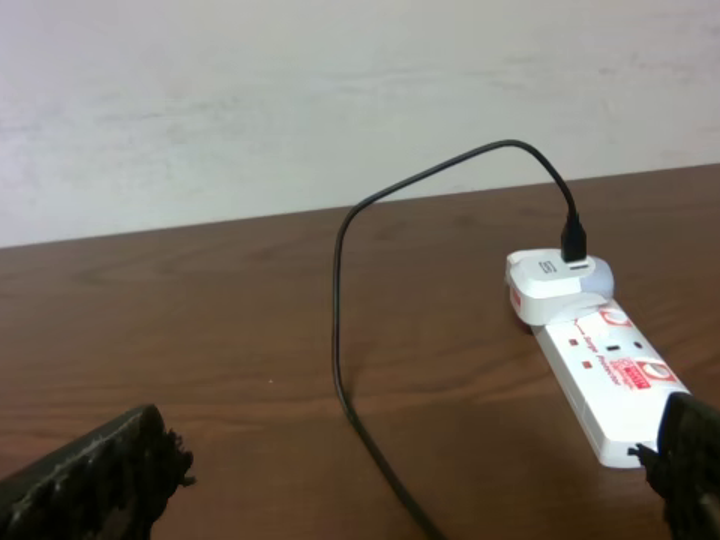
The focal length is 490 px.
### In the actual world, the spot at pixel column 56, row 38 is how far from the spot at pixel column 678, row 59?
Around 67.9 centimetres, point to point.

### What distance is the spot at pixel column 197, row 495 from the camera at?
About 29.0 centimetres.

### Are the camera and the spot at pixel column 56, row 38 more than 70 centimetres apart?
no

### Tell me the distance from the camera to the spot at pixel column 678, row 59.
I'd say 52.5 centimetres.

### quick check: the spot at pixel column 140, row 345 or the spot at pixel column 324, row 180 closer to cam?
The spot at pixel column 140, row 345 sits closer.

